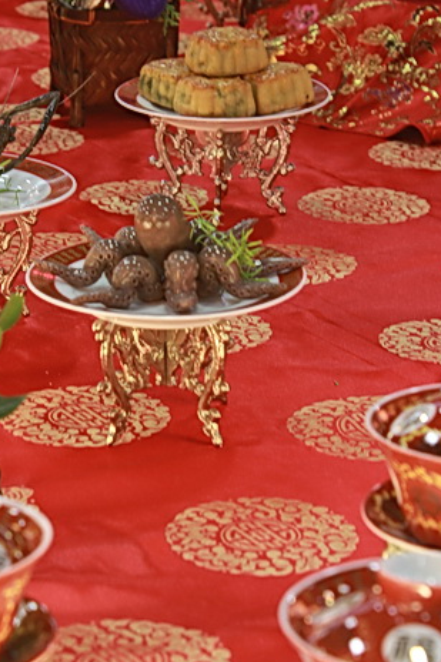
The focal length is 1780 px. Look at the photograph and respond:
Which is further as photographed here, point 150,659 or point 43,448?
point 43,448

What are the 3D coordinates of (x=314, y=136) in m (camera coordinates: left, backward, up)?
(-0.23, -4.41, 0.48)

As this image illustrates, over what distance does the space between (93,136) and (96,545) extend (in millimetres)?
2071

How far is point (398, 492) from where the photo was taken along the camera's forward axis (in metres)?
1.84

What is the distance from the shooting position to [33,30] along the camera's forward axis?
5.42m

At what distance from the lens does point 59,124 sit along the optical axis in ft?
14.5

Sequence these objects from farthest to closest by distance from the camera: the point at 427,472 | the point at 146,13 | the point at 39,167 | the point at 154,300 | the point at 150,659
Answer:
1. the point at 146,13
2. the point at 39,167
3. the point at 154,300
4. the point at 150,659
5. the point at 427,472

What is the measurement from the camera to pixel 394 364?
9.95 feet

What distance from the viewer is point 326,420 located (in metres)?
2.82

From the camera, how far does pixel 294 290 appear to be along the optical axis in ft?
8.63

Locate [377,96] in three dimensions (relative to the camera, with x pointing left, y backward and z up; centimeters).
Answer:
(-39, -440, 58)

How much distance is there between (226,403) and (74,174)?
4.39ft

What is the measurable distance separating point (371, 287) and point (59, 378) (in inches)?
28.3

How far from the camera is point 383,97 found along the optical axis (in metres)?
4.40

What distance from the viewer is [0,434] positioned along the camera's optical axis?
274 centimetres

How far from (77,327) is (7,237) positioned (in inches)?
8.2

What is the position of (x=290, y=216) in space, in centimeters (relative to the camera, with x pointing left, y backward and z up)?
(-15, -379, 24)

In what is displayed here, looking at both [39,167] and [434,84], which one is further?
[434,84]

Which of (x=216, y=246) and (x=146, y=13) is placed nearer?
(x=216, y=246)

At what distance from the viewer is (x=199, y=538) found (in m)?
2.44

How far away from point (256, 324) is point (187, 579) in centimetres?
93

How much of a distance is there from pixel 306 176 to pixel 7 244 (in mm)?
1068

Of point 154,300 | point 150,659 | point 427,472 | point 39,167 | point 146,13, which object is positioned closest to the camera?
point 427,472
